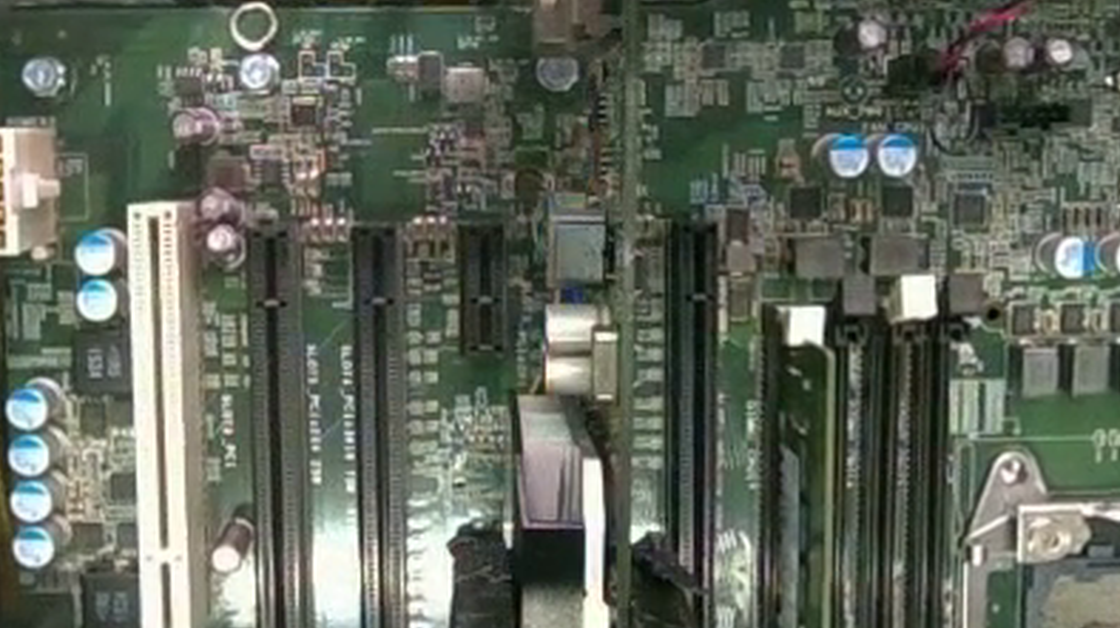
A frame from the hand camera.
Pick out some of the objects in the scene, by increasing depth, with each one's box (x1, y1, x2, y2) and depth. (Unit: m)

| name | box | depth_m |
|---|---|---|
| blue capacitor | [6, 378, 65, 432] | 0.213 |
| blue capacitor | [819, 134, 873, 179] | 0.214 |
| blue capacitor | [873, 134, 918, 179] | 0.214 |
| black PCI slot | [458, 224, 509, 355] | 0.218 |
| black memory slot | [665, 222, 719, 625] | 0.220 |

